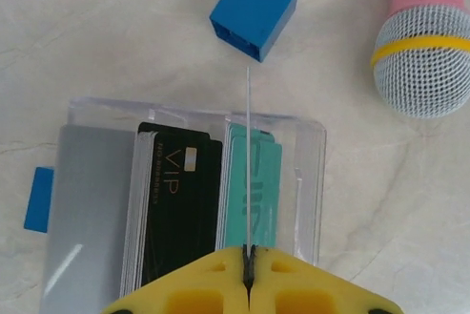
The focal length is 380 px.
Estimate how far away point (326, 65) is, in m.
0.217
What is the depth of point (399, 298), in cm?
20.5
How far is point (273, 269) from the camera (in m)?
0.079
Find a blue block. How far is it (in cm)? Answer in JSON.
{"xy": [39, 202], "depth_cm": 18.7}
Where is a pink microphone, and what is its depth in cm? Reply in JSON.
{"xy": [429, 57], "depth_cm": 16.7}
